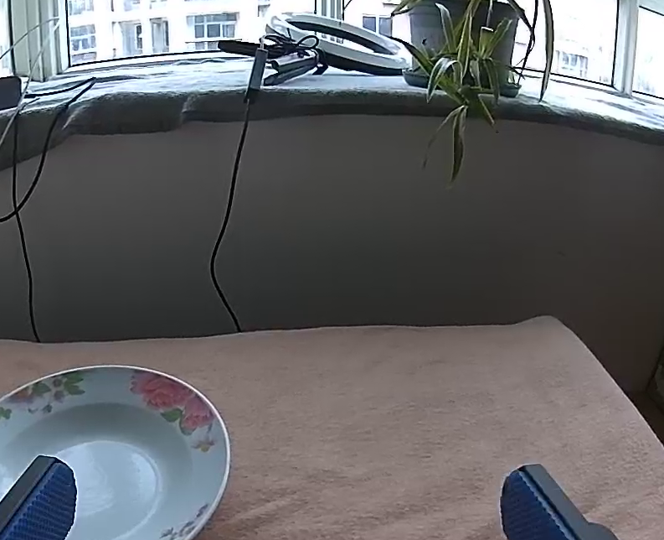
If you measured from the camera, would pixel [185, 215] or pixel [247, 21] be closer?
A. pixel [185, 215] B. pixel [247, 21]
A
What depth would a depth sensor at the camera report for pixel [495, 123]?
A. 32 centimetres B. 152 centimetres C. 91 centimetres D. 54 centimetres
D
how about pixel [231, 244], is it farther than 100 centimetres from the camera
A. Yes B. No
B
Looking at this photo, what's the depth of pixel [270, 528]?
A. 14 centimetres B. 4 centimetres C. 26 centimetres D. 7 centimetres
C
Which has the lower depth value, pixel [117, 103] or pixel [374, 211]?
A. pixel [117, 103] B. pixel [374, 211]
A
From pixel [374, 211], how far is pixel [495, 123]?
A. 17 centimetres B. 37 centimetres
A
